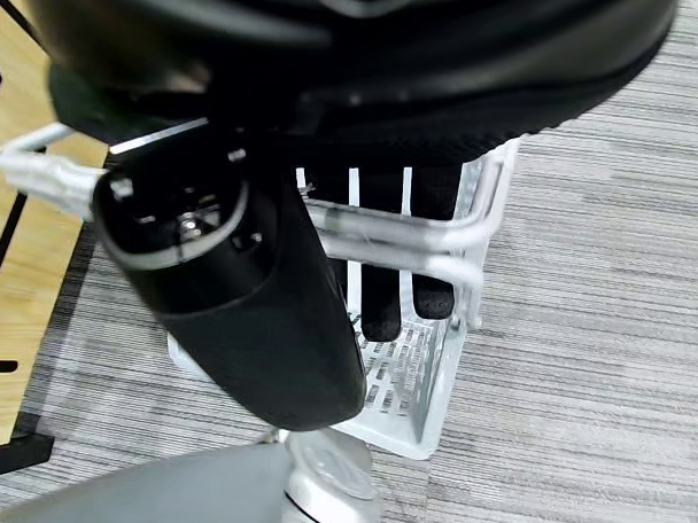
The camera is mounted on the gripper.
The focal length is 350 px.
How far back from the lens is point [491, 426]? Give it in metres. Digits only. 0.519
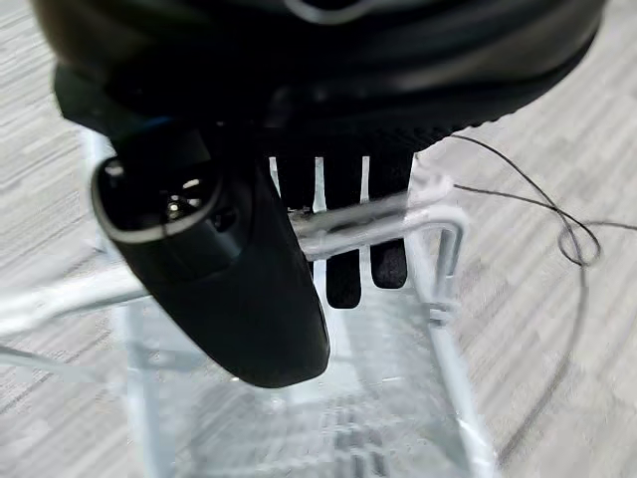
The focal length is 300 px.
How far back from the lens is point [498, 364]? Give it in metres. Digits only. 0.593
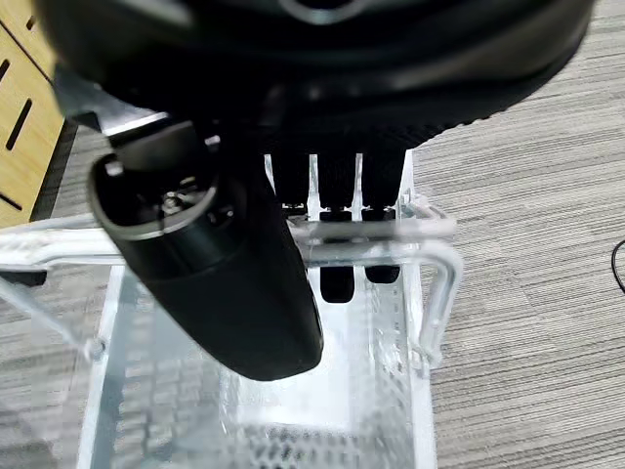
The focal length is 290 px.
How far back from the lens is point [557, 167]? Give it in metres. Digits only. 0.718
